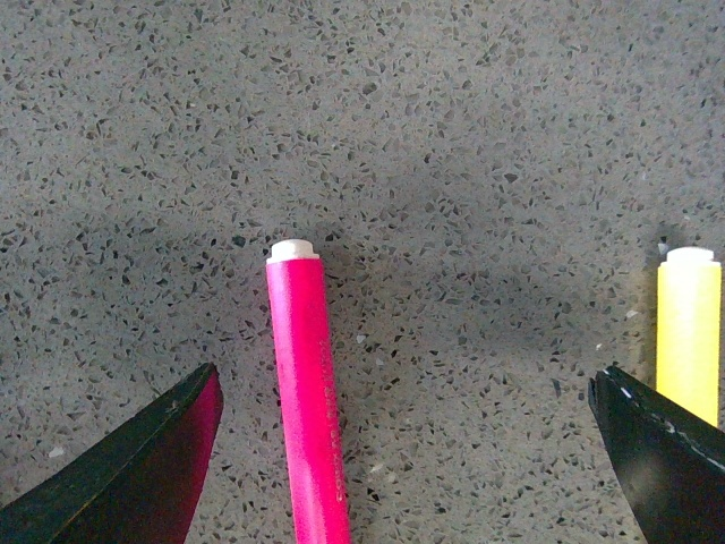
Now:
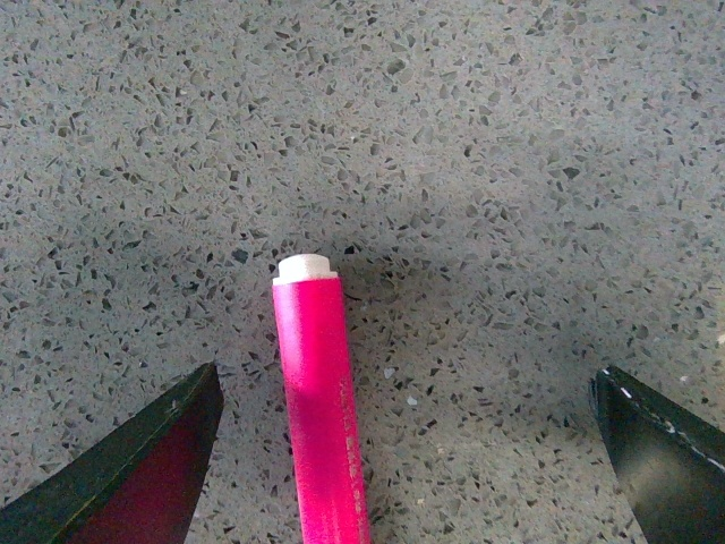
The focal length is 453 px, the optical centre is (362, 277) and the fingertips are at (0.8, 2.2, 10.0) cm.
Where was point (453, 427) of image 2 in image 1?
[413, 384]
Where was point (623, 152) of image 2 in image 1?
[553, 162]
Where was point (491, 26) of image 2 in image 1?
[447, 57]
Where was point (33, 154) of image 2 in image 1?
[65, 153]
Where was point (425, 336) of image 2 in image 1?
[390, 309]
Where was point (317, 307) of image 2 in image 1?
[302, 282]
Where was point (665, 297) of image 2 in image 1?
[585, 280]
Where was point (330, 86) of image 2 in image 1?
[315, 103]
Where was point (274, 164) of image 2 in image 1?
[268, 166]
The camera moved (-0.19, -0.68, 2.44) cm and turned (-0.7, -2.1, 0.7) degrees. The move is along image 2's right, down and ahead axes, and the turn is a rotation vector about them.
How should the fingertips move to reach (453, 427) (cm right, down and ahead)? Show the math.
Match in image 1: (413, 384)
Lens distortion: small
With the camera's turn undone = (413, 384) rotated by (0.7, 2.1, -0.7) degrees = (431, 378)
Disparity in y = 378 − 427 = -49 px
Pixels from centre = 378 − 277 = 101 px
Depth = (focal length × move down − pixels from centre × move ahead) / disparity = (453 × (-0.68) − 101 × 2.44) / (-49) = (-308.04 − 246.44) / (-49) = -554.48 / (-49) = 11.3 cm
Right of the camera = (x − centre x) × depth / focal length = (453 − 362) × 11.3 / 453 = 2.3 cm
Down from the camera = (y − centre y) × depth / focal length = (427 − 277) × 11.3 / 453 = 3.7 cm
Offset = (right, down, depth) − fingertips = (2.3, 3.7, 11.3) − (0.8, 2.2, 10.0) = (1.5, 1.5, 1.3) cm
Between the fingers? no
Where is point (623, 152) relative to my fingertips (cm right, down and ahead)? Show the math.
Match in image 1: (553, 162)
Lens distortion: small
With the camera's turn undone = (553, 162) rotated by (0.7, 2.1, -0.7) degrees = (572, 152)
Disparity in x = 572 − 623 = -51 px
Pixels from centre = 572 − 362 = 210 px
Depth = (focal length × move right − pixels from centre × move ahead) / disparity = (453 × (-0.19) − 210 × 2.44) / (-51) = (-86.07 − 512.4) / (-51) = -598.47 / (-51) = 11.7 cm
Right of the camera = (x − centre x) × depth / focal length = (623 − 362) × 11.7 / 453 = 6.7 cm
Down from the camera = (y − centre y) × depth / focal length = (152 − 277) × 11.7 / 453 = -3.2 cm
Offset = (right, down, depth) − fingertips = (6.7, -3.2, 11.7) − (0.8, 2.2, 10.0) = (5.9, -5.4, 1.7) cm
Between the fingers? no
